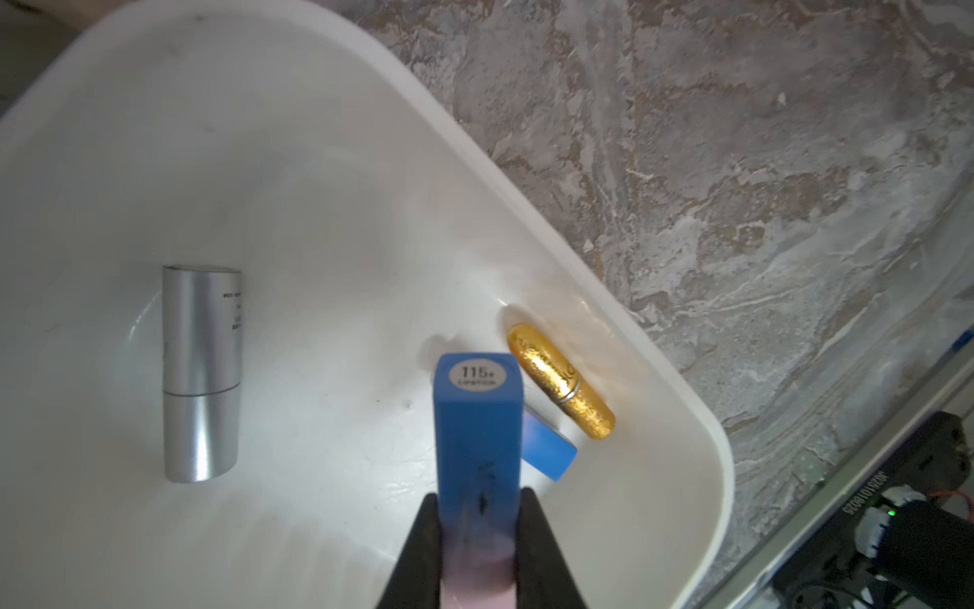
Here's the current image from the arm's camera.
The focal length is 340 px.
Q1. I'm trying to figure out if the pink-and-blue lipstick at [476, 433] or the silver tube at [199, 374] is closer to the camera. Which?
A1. the pink-and-blue lipstick

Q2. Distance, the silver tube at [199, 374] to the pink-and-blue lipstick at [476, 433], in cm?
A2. 12.6 cm

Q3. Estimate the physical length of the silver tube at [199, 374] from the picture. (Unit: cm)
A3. 8.1 cm

